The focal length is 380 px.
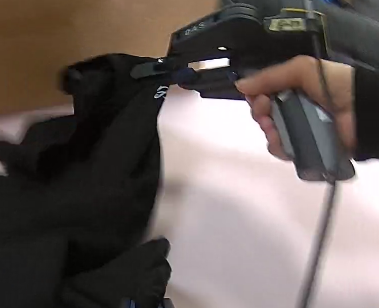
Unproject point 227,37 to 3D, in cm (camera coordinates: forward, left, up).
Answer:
(31.7, -3.4, 10.1)

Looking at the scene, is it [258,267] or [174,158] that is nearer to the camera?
[258,267]

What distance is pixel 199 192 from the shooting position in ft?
1.30

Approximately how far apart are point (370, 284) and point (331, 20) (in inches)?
66.30

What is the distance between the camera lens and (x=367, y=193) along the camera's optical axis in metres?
0.48

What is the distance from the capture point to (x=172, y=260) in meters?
0.30

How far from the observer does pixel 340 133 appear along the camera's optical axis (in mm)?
266

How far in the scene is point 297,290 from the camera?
0.30m

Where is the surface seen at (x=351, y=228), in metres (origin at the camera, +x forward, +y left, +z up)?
(0.399, -0.186, -0.077)

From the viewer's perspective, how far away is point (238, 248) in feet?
1.09

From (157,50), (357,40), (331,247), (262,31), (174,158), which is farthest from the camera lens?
(357,40)

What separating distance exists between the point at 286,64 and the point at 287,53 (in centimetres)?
2.4

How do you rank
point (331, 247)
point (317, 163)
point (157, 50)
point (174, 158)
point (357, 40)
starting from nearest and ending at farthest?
point (317, 163) → point (331, 247) → point (174, 158) → point (157, 50) → point (357, 40)

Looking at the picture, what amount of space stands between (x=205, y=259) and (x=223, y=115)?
32.3 cm

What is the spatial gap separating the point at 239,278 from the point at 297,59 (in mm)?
181

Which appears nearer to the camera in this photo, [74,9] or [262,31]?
[262,31]

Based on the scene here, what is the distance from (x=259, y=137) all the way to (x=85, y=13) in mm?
299

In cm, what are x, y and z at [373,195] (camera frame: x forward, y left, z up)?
(48.2, -25.6, -4.8)

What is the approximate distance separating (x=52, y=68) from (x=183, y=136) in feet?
0.67

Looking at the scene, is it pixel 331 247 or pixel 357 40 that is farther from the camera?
pixel 357 40

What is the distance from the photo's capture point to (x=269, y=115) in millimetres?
301

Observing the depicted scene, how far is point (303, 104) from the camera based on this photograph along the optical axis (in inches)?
10.76

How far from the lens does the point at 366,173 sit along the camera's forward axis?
0.54 m
